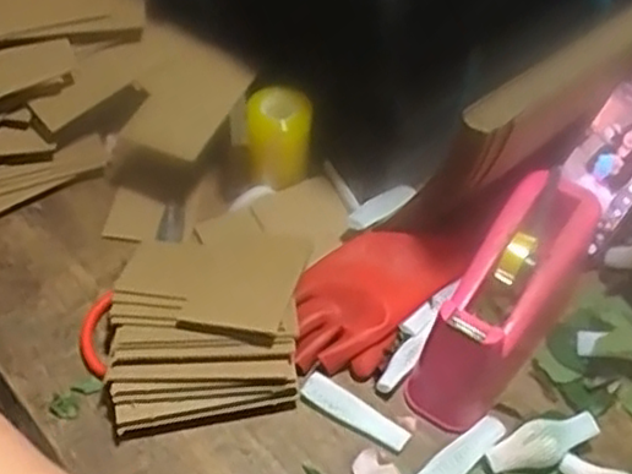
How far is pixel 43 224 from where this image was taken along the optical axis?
0.729 metres

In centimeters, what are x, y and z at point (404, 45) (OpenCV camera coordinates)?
(7.1, -15.3, 64.8)

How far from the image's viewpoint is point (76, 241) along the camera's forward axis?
2.366ft

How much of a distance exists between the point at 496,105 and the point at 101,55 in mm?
391

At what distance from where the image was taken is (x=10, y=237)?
2.374ft

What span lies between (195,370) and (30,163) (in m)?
0.285

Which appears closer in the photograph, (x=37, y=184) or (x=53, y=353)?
(x=53, y=353)

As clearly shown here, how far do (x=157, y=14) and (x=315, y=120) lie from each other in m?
0.185

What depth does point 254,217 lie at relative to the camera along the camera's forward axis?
73.2cm

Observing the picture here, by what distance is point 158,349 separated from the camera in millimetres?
612

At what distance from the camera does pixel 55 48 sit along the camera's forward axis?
0.760 m

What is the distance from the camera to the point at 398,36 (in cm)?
63.8

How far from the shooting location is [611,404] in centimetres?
64.3

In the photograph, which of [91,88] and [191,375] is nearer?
[191,375]

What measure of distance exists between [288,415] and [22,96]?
0.385 m

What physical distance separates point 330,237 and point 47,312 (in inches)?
9.86

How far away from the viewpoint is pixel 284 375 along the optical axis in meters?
0.616

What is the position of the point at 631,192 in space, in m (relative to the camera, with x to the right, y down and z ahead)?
(0.267, -0.037, 0.697)

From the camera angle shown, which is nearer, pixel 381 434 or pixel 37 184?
pixel 381 434

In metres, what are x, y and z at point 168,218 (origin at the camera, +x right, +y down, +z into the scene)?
(-0.134, -0.017, 0.726)

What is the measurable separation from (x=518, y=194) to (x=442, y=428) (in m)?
0.193
